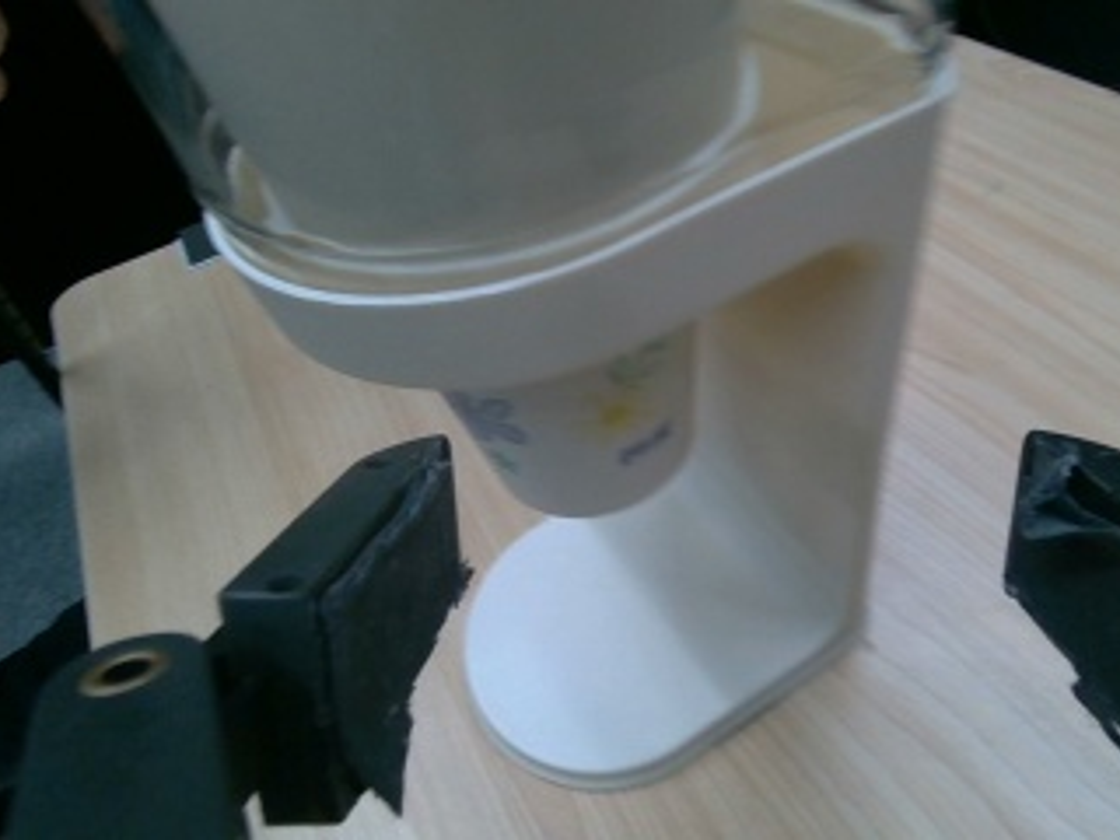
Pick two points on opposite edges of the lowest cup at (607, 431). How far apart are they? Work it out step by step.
True size ≈ 4.5 cm
Edges: (492, 462), (692, 409)
Size in pixels = √((692 - 492)² + (462 - 409)²) = 207 px
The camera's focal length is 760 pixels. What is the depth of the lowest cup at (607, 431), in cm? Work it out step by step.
Distance = focal length × true size / size in pixels = 760 × 4.5 / 207 = 16.5 cm
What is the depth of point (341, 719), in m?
0.063
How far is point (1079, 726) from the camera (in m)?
0.230
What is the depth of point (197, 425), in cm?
36.4
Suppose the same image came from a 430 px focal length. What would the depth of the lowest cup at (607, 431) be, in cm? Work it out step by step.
Distance = focal length × true size / size in pixels = 430 × 4.5 / 207 = 9.3 cm
